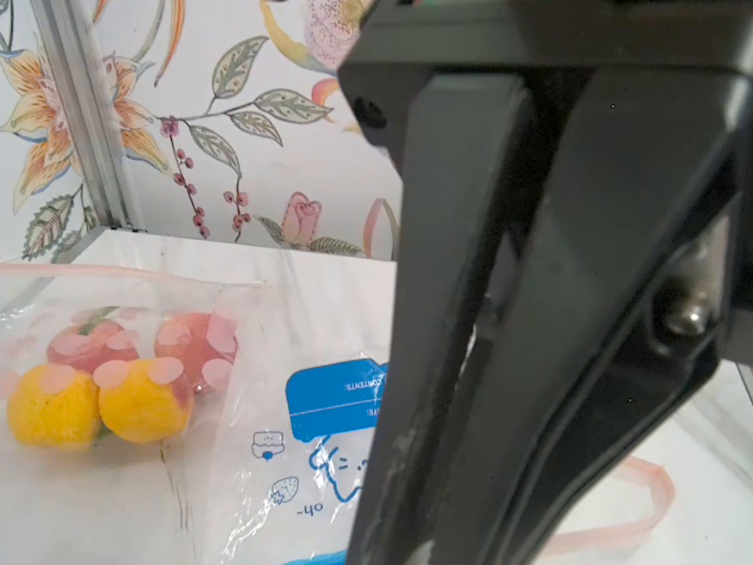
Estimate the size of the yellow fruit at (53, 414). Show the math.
Real size ≈ 5.6 cm
Edge pixels: (53, 364), (53, 446)
Size in pixels = 446 − 364 = 82 px
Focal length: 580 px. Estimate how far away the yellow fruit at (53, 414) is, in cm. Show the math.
Distance from the camera = focal length × real size / size in pixels = 580 × 5.6 / 82 = 39.6 cm
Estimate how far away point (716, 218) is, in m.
0.08
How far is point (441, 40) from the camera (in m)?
0.10
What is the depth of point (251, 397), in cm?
49.7
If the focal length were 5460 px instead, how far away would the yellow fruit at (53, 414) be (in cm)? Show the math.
Distance from the camera = focal length × real size / size in pixels = 5460 × 5.6 / 82 = 372.9 cm
